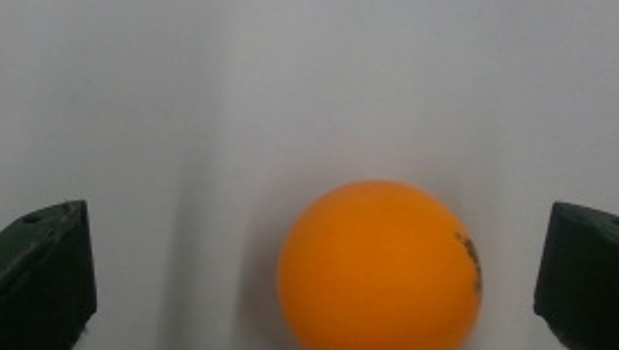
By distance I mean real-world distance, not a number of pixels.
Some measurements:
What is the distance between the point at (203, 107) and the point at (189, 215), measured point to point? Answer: 0.029 meters
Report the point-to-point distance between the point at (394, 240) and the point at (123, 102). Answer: 0.083 meters
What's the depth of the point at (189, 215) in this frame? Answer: 0.127 meters
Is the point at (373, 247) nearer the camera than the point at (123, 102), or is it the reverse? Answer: The point at (373, 247)
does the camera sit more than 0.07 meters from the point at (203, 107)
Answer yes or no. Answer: Yes
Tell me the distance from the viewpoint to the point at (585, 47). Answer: 0.136 meters
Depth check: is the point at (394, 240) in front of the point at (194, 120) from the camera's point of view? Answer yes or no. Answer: Yes
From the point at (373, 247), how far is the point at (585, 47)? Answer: 0.089 meters
